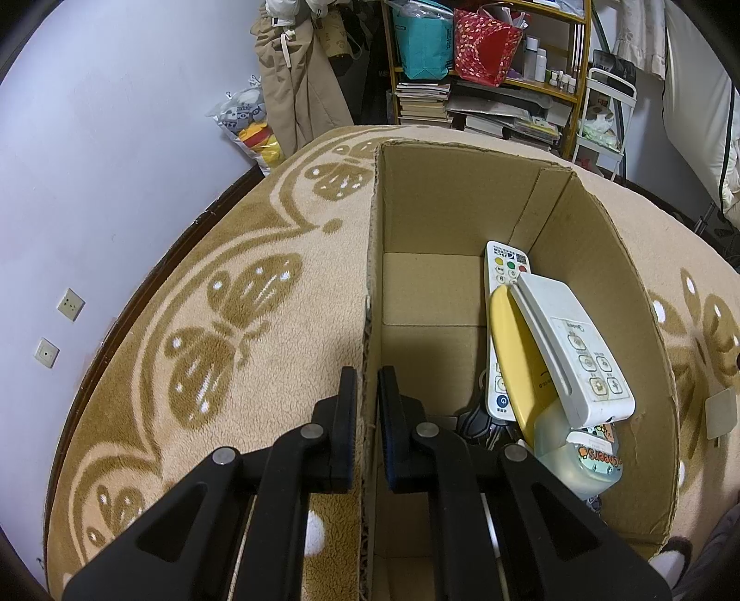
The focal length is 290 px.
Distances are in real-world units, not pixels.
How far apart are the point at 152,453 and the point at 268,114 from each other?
1.050 m

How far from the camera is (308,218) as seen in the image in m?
0.312

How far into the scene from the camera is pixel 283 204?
339 mm

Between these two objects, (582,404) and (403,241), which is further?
(403,241)

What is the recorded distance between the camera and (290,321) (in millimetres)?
237

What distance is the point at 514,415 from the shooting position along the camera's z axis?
0.139m

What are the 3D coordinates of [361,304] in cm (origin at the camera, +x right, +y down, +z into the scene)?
(-0.4, 0.2, 23.6)

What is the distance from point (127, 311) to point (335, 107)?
1057 mm

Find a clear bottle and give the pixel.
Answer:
[573,458]

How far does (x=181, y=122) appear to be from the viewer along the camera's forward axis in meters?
0.701

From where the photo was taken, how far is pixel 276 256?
285 mm

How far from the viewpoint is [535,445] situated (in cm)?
11.6

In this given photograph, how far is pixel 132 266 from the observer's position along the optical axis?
0.762 metres

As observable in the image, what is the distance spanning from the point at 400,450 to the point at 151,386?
0.269 metres

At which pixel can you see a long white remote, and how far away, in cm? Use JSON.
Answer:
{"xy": [499, 277], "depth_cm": 19.5}

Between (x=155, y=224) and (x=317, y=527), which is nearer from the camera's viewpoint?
(x=317, y=527)

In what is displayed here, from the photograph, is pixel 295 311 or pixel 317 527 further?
pixel 295 311

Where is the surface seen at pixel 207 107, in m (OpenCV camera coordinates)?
(-0.590, -0.724, 0.756)

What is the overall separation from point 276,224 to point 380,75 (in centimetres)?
95.6
